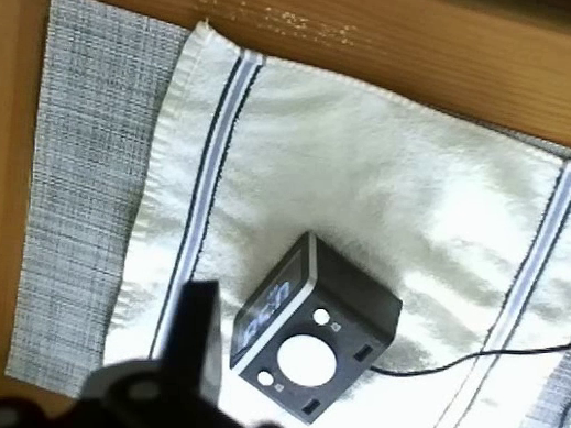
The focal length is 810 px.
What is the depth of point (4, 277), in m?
0.641
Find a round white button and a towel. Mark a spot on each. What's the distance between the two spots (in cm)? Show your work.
Round white button: at (306, 355), depth: about 52.7 cm
Towel: at (472, 218), depth: about 53.4 cm
Offset in the image plane: about 14.2 cm
Depth offset = 53.4 - 52.7 = 0.7 cm
Distance = sqrt(offset in the image plane^2 + depth offset^2) = sqrt(14.2^2 + 0.7^2) = 14.2 cm
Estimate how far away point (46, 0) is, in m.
0.539
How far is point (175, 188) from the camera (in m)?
0.574
